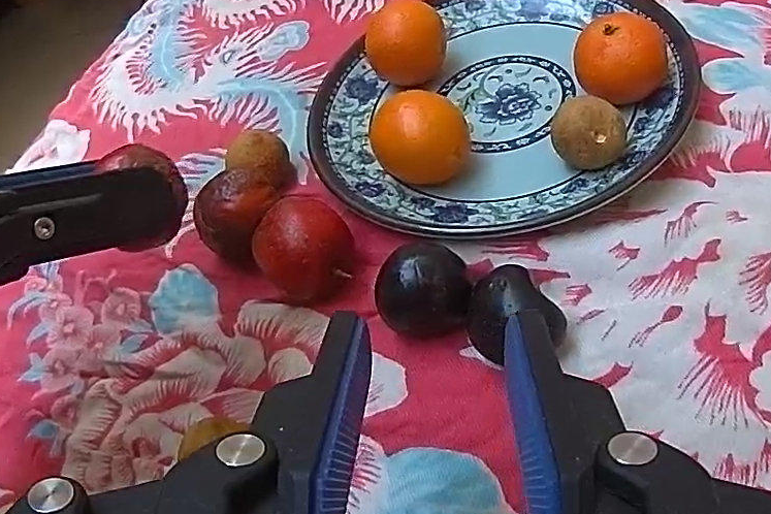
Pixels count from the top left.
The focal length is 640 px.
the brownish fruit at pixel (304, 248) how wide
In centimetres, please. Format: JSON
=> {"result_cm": 3.1}
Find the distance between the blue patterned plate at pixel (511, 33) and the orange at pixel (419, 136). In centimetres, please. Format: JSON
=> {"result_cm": 9.2}
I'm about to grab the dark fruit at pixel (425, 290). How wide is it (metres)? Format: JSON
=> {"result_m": 0.027}
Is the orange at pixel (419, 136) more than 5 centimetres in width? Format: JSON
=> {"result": false}
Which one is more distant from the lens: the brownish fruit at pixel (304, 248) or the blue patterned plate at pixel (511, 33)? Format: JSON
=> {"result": "blue patterned plate"}
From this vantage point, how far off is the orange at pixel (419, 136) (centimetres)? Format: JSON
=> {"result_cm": 20.5}
